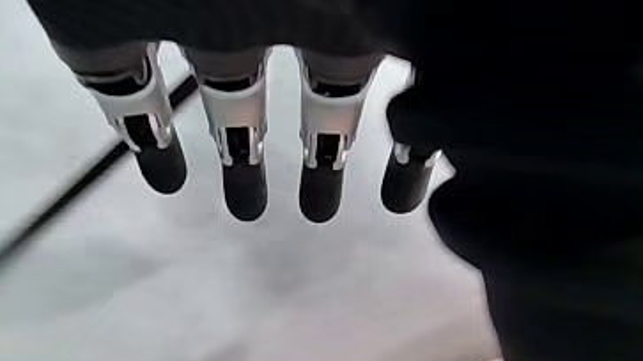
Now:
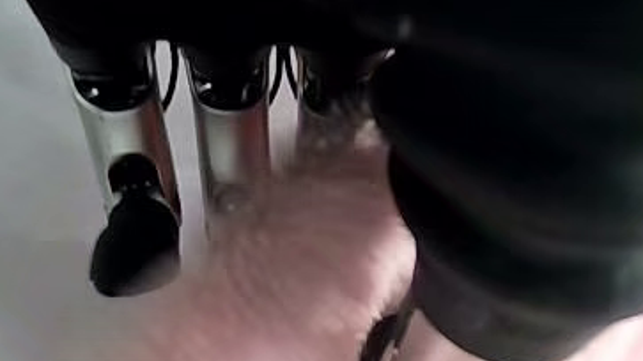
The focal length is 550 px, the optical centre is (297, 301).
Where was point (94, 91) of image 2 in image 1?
on the gripper
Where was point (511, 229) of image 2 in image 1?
on the gripper
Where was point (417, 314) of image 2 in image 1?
on the gripper
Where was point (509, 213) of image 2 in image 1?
on the gripper
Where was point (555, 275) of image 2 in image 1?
on the gripper
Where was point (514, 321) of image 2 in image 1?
on the gripper
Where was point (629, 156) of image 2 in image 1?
on the gripper
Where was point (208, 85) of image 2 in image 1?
on the gripper
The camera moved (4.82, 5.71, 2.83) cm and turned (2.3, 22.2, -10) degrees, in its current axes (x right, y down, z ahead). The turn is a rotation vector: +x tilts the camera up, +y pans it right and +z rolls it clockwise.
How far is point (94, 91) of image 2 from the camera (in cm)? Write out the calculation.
Same point in image 1: it moves with the camera, so can't triangulate
Depth ≈ 12.1 cm
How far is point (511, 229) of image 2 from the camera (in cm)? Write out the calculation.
Same point in image 1: it moves with the camera, so can't triangulate
Depth ≈ 6.7 cm
